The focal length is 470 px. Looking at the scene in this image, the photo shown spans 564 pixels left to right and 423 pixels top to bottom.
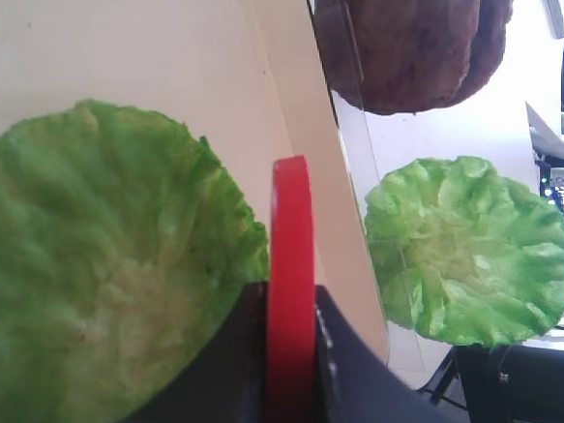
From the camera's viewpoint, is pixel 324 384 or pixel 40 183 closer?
pixel 324 384

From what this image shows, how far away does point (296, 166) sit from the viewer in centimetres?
10.2

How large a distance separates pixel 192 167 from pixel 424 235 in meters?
0.17

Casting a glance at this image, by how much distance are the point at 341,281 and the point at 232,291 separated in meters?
0.09

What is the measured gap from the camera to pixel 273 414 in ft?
0.28

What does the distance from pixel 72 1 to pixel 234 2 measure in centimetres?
7.8

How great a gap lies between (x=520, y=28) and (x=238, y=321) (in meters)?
0.91

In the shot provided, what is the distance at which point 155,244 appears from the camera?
0.15 metres

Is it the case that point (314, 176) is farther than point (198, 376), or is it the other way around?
point (314, 176)

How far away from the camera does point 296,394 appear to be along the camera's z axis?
0.09 metres

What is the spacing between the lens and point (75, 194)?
0.13 m

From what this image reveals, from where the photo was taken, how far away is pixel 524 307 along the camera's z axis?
10.51 inches

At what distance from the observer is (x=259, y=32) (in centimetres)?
22.4

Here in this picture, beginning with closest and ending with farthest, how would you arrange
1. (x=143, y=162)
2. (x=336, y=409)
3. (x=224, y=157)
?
(x=336, y=409)
(x=143, y=162)
(x=224, y=157)

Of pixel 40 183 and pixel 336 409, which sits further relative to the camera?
pixel 40 183

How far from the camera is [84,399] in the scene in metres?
0.13

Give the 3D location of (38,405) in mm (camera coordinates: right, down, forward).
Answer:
(-63, 50, 125)

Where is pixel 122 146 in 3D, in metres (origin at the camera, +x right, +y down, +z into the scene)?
(-0.047, -0.019, 0.141)

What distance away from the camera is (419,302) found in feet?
0.99

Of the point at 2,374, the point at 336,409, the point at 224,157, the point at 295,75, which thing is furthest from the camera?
the point at 295,75

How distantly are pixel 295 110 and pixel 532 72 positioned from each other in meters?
0.87

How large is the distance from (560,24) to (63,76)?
124.8cm

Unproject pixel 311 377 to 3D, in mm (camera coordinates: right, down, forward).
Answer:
(5, 30, 86)
